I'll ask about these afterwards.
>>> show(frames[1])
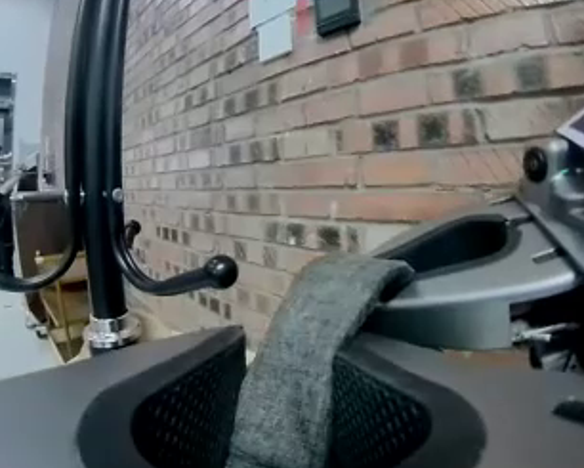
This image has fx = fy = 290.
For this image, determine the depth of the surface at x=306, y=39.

~478 millimeters.

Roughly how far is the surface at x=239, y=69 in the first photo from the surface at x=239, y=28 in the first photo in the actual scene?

~112 millimeters.

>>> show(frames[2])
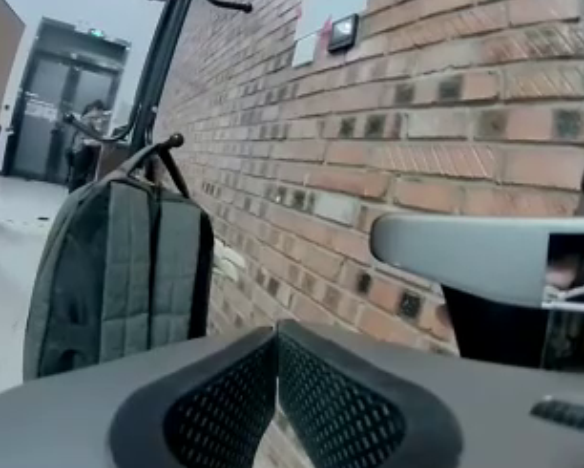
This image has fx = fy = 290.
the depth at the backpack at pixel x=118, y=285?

~337 millimeters.

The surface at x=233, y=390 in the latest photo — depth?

~89 millimeters.

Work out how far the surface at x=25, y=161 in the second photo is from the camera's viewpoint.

~3519 millimeters.

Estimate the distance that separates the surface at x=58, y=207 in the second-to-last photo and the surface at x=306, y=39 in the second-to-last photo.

~1955 millimeters.

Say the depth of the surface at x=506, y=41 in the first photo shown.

~289 millimeters.

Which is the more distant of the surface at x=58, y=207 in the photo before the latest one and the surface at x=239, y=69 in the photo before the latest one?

The surface at x=58, y=207 in the photo before the latest one.

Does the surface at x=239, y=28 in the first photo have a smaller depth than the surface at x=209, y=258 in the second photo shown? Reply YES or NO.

NO.

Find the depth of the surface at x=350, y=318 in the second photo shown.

~544 millimeters.

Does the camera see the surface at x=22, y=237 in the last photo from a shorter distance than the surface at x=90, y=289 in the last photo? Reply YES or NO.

NO.

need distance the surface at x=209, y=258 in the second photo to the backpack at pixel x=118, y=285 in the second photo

~165 millimeters.

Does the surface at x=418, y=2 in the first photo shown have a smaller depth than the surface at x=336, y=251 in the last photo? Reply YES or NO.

YES.

